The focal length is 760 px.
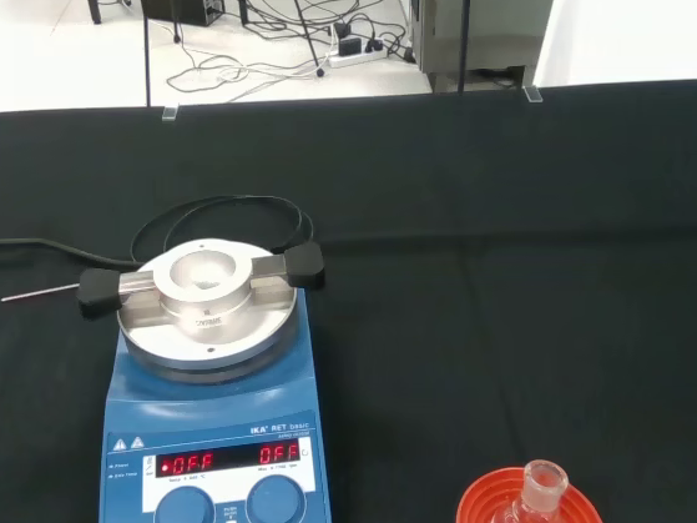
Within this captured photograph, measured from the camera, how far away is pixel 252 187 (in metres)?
0.895

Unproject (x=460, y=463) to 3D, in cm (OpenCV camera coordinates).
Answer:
(8.7, 15.7, 59.0)

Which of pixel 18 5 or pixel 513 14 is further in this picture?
pixel 18 5

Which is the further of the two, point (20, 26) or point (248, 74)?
point (20, 26)

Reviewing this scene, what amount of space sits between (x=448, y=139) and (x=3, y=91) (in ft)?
7.627

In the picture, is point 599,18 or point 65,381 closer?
point 65,381

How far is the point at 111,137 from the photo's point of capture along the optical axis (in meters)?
0.990

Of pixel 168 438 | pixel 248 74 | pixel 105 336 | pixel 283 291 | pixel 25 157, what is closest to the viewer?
pixel 168 438

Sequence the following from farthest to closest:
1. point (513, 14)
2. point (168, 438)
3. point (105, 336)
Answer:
point (513, 14) > point (105, 336) > point (168, 438)

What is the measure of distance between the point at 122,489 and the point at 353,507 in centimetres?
16.5

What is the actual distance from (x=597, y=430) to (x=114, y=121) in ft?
2.396

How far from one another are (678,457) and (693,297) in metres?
0.198

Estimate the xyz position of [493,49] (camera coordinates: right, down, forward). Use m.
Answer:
(0.499, -0.733, 2.668)

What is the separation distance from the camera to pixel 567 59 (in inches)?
98.90

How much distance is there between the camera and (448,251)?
0.796 m

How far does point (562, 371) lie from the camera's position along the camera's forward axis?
2.178 feet

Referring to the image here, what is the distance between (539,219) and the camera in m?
0.839

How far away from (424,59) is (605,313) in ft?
6.819

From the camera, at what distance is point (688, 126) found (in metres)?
0.989

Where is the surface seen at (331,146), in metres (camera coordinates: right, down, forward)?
(-0.022, -0.145, 0.966)

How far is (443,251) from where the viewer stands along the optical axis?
31.35 inches

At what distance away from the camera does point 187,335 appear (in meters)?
0.577

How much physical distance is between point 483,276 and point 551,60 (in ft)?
6.728
